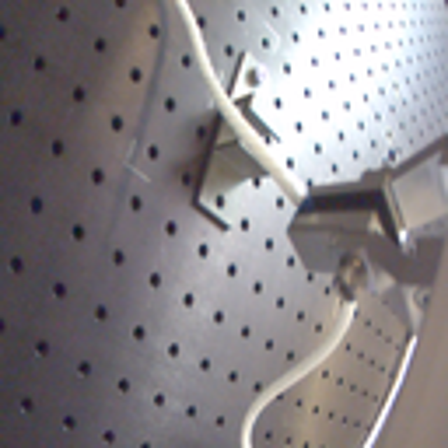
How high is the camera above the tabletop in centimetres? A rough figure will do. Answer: The camera is at 19 centimetres.
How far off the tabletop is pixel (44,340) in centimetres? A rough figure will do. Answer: Its height is 0 centimetres.
